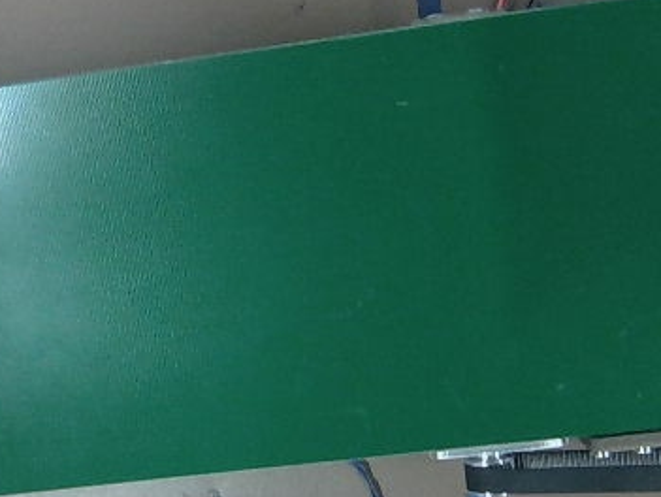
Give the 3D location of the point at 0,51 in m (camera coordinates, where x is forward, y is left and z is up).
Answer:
(0.391, 0.147, 0.088)

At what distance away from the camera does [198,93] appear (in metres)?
0.316

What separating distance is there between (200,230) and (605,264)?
0.476 feet

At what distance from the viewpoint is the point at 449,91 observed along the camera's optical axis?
0.313 m

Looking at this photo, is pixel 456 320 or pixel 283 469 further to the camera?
pixel 283 469

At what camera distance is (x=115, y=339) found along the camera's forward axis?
1.052 feet

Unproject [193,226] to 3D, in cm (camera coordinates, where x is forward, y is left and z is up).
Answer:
(32.0, 5.0, 0.8)

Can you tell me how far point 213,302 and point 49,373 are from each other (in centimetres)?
6.7

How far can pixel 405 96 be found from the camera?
313mm

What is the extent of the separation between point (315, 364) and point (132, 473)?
3.09 inches

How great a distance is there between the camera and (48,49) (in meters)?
0.390

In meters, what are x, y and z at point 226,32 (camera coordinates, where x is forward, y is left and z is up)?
(0.387, 0.046, 0.095)

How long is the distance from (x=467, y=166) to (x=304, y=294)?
0.244 ft

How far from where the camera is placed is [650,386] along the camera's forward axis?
30.9 cm

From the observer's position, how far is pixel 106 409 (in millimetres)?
320

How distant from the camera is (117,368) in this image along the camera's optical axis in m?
0.320

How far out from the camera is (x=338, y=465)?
0.387 m

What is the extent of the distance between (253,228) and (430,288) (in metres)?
0.068

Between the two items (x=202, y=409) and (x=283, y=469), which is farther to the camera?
(x=283, y=469)

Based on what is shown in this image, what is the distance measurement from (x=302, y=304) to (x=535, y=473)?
112 millimetres

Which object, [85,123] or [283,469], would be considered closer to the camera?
[85,123]
